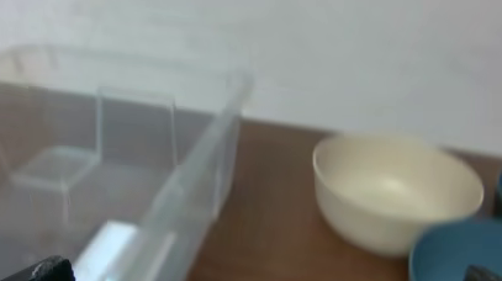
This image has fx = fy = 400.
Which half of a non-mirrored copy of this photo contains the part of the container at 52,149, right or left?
left
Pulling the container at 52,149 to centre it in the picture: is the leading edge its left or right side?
right
